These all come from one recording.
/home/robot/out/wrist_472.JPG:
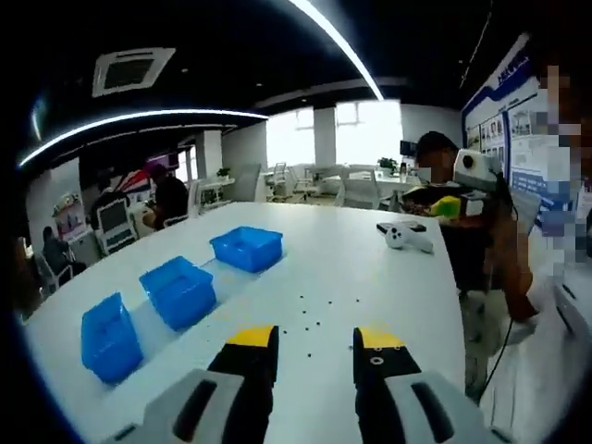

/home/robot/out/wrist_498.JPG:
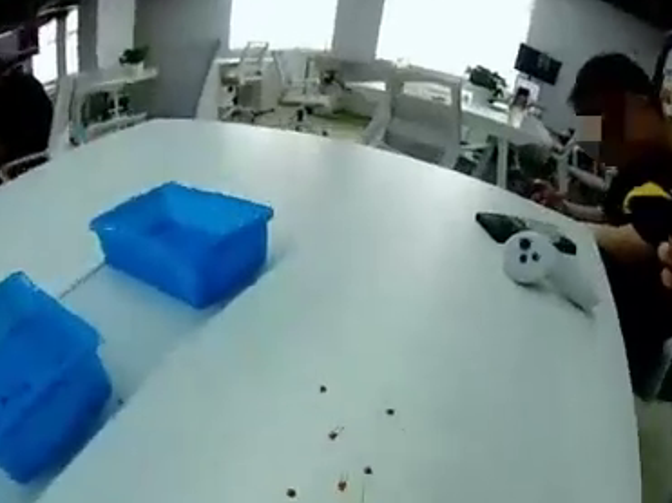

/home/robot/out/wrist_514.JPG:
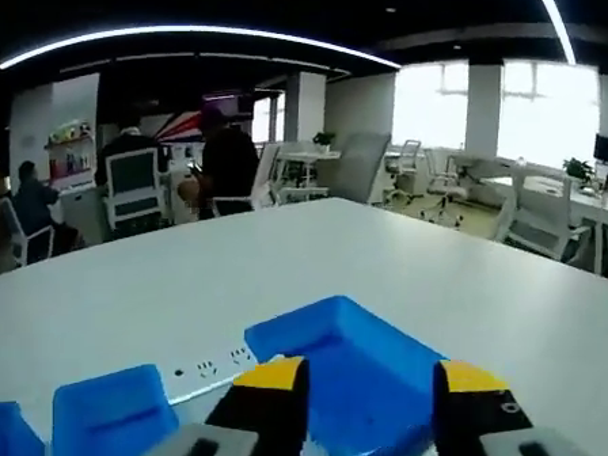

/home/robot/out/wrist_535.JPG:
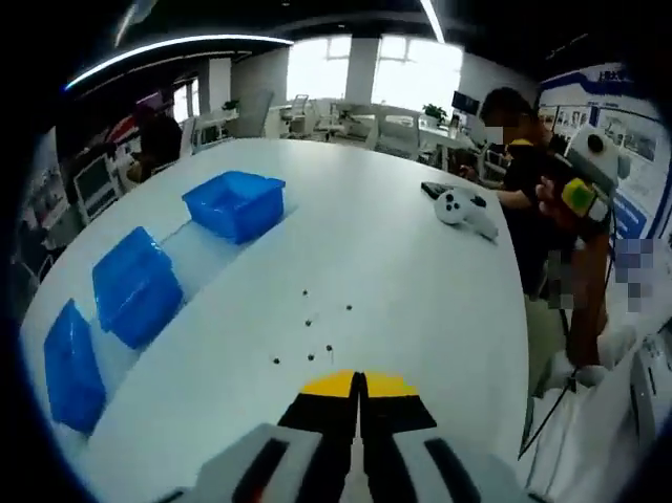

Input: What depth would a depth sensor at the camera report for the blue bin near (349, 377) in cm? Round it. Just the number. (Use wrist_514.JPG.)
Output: 26
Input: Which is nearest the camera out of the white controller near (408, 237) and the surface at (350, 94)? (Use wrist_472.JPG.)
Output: white controller near (408, 237)
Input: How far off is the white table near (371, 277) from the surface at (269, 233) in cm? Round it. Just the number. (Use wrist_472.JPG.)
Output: 27
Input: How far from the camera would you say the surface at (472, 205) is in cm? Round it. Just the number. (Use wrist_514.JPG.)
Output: 393
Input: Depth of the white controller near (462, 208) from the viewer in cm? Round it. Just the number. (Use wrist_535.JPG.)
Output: 36
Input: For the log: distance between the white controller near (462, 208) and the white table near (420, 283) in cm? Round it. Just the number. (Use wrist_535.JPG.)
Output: 20
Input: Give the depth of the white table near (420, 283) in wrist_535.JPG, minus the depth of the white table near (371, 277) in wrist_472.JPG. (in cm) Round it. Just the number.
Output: -11
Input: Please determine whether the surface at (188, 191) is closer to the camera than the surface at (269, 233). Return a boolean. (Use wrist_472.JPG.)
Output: False
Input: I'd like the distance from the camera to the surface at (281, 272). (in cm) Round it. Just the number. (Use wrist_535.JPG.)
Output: 26
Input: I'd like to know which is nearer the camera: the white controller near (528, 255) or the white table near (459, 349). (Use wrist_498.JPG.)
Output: white table
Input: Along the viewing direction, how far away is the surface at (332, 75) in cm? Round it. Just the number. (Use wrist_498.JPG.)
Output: 439
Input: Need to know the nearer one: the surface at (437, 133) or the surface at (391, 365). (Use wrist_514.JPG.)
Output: surface at (391, 365)
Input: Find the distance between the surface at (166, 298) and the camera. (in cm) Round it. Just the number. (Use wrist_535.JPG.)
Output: 19
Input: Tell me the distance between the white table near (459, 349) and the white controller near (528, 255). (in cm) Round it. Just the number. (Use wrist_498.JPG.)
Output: 18
